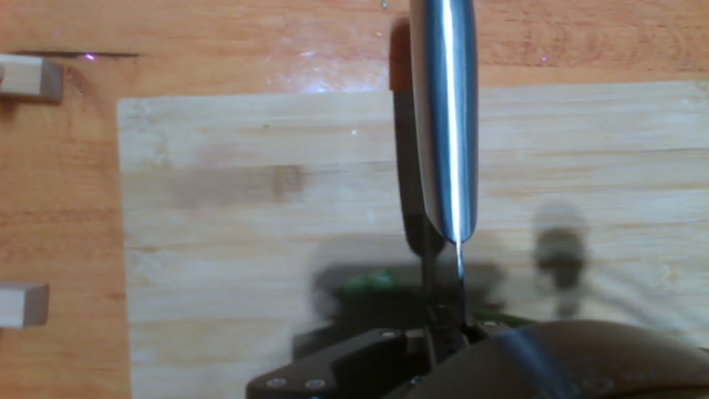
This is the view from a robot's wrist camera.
[request] How distant is the surface at (x=522, y=116) from the surface at (x=575, y=200)?
[A] 52 mm [B] 100 mm
[reply] A
[request] Checking: how far is the surface at (x=93, y=149) from the surface at (x=44, y=306)?
[A] 28 mm [B] 86 mm [C] 59 mm [D] 41 mm
[reply] B
[request] Are the camera and the surface at (x=585, y=213) separated by more than 400 mm?
[A] No [B] Yes
[reply] A
[request] Estimate the distance from the camera to the surface at (x=592, y=247).
[A] 30 mm [B] 128 mm [C] 262 mm [D] 62 mm
[reply] C
